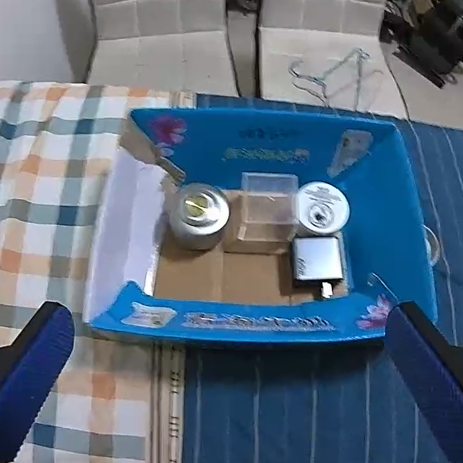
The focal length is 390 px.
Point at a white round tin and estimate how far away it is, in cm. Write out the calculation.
Position in the image: (322, 209)
Edges: (295, 209), (349, 209)
Span in the image = 349 − 295 = 54 px
Real span ≈ 6.7 cm
Distance from the camera = focal length × real span / span in the image = 390 × 6.7 / 54 = 48.4 cm
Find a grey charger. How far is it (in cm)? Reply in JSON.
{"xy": [316, 259], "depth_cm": 43.7}
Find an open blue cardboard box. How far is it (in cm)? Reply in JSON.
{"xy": [410, 206], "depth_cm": 39.7}
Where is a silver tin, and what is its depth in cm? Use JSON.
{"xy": [197, 212], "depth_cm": 43.4}
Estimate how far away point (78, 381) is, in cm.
38.8
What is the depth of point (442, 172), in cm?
54.0
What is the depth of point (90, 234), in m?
0.478
